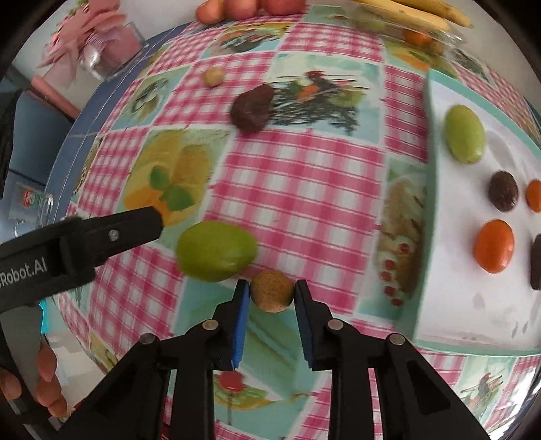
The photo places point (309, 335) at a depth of 7.5 cm.
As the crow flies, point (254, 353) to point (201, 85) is 27.8 cm.
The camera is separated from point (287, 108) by 16.0 cm.
